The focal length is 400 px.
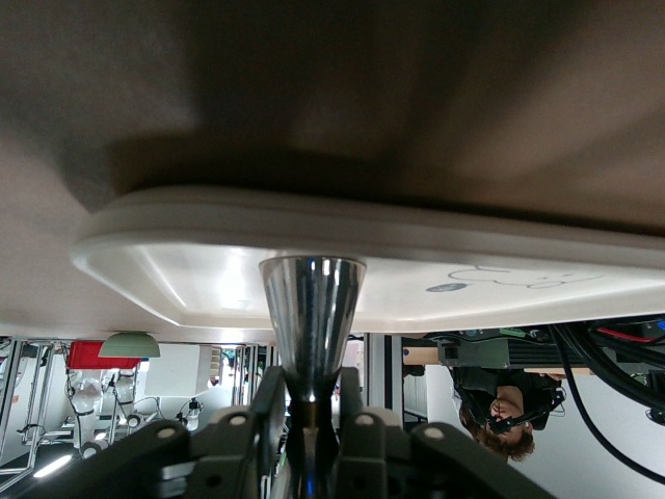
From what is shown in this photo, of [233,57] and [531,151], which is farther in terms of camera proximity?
[531,151]

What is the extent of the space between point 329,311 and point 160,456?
6.0 centimetres

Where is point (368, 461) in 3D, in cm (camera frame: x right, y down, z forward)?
(0.8, 4.8, 9.3)

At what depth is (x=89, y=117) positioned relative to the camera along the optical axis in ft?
0.21

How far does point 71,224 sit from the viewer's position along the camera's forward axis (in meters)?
0.12

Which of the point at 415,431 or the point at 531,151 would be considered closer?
the point at 531,151

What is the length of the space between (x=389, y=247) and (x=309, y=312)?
0.05 meters

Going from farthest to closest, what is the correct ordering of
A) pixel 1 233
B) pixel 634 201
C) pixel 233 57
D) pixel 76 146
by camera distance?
pixel 1 233 → pixel 634 201 → pixel 76 146 → pixel 233 57

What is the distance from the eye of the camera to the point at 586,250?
101 mm

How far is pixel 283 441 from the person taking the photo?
0.495ft

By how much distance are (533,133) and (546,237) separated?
0.04 meters

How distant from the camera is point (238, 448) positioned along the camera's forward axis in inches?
3.97

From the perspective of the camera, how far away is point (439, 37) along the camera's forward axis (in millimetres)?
48

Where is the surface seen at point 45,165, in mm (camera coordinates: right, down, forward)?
(-58, -18, 80)

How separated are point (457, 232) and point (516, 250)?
0.054 ft

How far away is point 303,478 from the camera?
126mm

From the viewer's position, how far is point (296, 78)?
0.06 m

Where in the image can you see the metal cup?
(313, 317)
